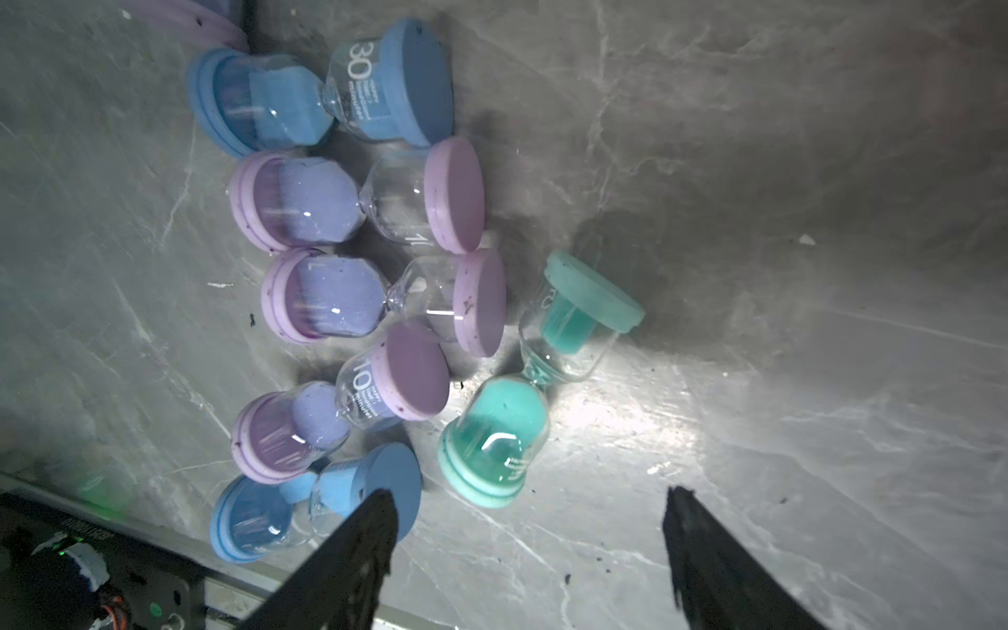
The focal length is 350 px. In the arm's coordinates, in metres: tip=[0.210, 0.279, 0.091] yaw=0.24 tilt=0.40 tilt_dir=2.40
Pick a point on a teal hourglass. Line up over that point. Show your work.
Teal hourglass: at (537, 377)
Where the gripper would land: (563, 395)
Gap right in the image ≈ -0.009 m
Gap up in the image ≈ 0.015 m
Image right, in the arm's axes = (cos(yaw), sin(yaw)) = (cos(0.24), sin(0.24)) = (0.971, 0.238)
Image up, in the arm's axes = (-sin(yaw), cos(yaw)) = (-0.238, 0.971)
Move = gap right × image right + gap up × image up = -0.009 × (0.971, 0.238) + 0.015 × (-0.238, 0.971) = (-0.012, 0.012) m
Target = tip + move = (0.210, 0.279) + (-0.012, 0.012) = (0.198, 0.291) m
Distance to move = √((-0.012)² + 0.012²) = 0.017 m
Lined up before the move (within 0.02 m)? 0.017 < 0.02, so yes
